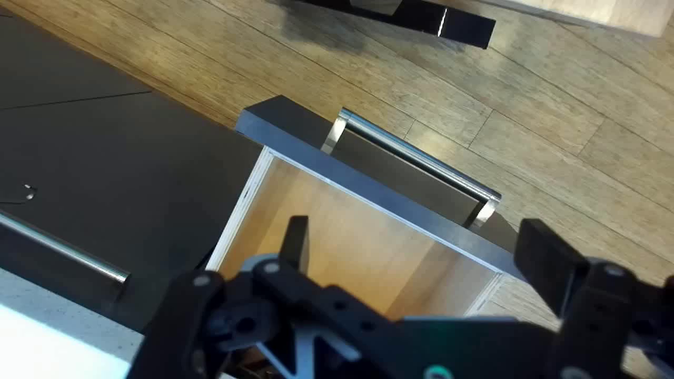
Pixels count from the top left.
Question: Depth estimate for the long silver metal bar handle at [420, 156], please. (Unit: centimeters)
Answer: ~34.8 centimeters

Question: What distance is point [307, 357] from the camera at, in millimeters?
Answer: ~98 millimeters

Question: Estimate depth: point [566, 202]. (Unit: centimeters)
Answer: ~116.4 centimeters

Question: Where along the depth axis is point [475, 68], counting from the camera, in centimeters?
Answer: ~109.0 centimeters

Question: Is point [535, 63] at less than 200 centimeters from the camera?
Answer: yep

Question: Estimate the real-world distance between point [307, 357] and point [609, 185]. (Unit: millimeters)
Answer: ~1308 millimeters

